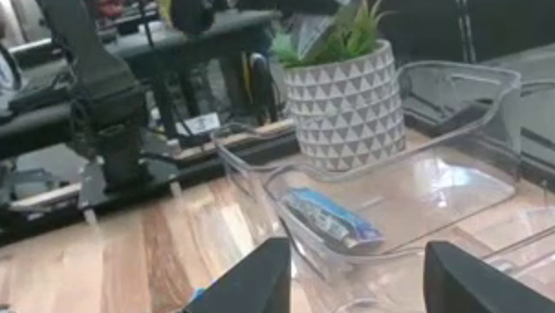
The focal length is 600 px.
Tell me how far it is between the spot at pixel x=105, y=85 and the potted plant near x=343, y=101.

0.282 m

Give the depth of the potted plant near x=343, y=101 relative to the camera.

0.664 m

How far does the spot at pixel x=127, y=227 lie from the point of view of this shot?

0.692 m

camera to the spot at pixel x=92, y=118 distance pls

0.711 m

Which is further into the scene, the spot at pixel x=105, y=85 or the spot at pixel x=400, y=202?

The spot at pixel x=105, y=85

